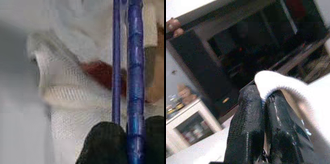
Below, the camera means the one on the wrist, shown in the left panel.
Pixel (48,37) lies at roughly 33.1 centimeters from the camera.
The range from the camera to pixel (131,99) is 9.0 centimeters.
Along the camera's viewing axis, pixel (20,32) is 34.4 centimeters out.
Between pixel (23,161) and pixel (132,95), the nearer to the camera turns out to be pixel (132,95).
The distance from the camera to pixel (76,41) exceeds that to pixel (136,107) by 16.5 centimeters.
